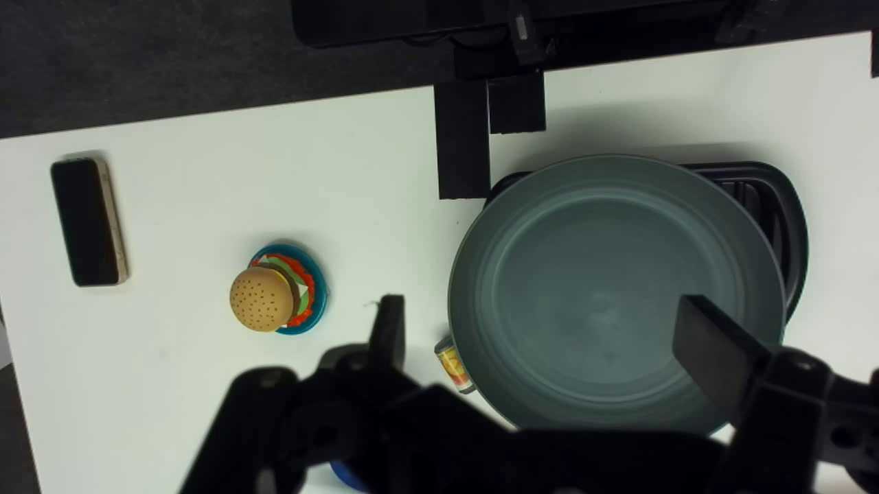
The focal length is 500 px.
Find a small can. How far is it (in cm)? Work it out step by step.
Location: (454, 367)
Edge pixels: (441, 340), (467, 394)
Apparent size = √((467 − 441)² + (394 − 340)²) = 60 px
Actual size ≈ 5.8 cm
Distance = focal length × actual size / apparent size = 500 × 5.8 / 60 = 48.3 cm
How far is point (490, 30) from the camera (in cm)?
45.5
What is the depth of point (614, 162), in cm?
37.9
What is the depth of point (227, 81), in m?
1.366
